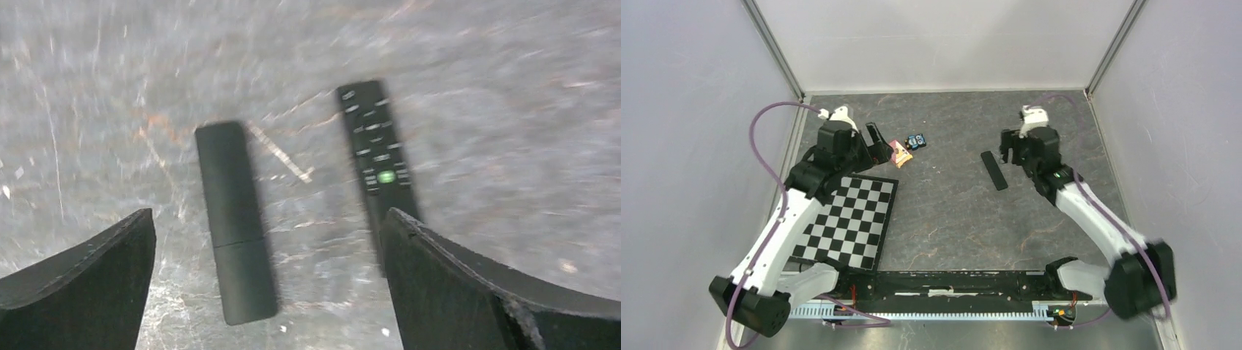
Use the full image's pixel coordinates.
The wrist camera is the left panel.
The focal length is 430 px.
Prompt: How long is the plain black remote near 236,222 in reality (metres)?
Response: 0.149

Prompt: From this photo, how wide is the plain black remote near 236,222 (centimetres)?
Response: 4.0

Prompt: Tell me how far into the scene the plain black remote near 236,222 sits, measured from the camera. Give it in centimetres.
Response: 31.4

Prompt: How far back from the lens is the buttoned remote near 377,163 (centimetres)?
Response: 32.0

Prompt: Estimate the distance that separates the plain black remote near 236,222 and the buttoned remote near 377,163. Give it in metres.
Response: 0.114

